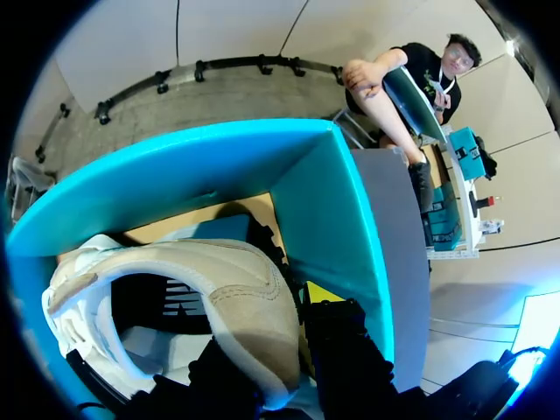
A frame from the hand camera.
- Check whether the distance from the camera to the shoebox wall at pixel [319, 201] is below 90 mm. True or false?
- False.
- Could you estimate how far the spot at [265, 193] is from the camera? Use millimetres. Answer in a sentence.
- The camera sees the spot at [265, 193] at a depth of 211 mm.
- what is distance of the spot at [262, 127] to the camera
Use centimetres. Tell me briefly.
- The spot at [262, 127] sits 7.8 cm from the camera.
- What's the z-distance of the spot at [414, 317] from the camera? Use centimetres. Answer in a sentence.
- The spot at [414, 317] has a depth from the camera of 29.7 cm.
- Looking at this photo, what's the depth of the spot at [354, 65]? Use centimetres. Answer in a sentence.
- The spot at [354, 65] lies at roughly 46.5 cm from the camera.
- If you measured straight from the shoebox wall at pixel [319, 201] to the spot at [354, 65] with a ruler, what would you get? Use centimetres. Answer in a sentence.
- A straight line from the shoebox wall at pixel [319, 201] to the spot at [354, 65] would be 65.9 cm long.
